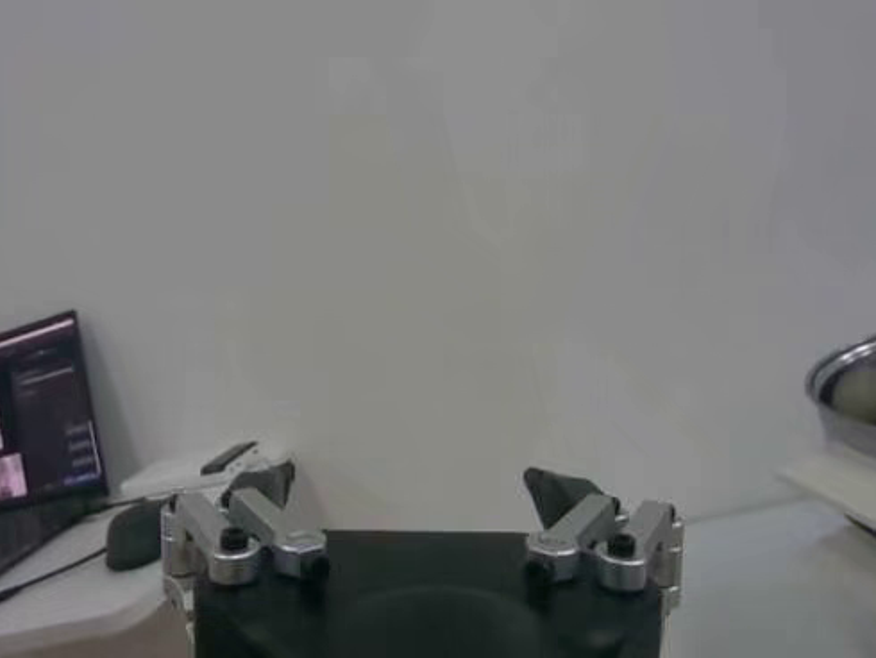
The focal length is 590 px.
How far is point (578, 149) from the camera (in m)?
0.66
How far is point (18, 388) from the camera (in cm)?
81.2
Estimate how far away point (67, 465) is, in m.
0.79
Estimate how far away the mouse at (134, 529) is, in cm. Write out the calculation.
True size ~ 5.8 cm
Edges: (131, 567), (137, 505)
Size in pixels = sqrt((137 - 131)**2 + (567 - 505)**2) = 62 px
Depth = focal length * true size / size in pixels = 590 * 5.8 / 62 = 55.2 cm
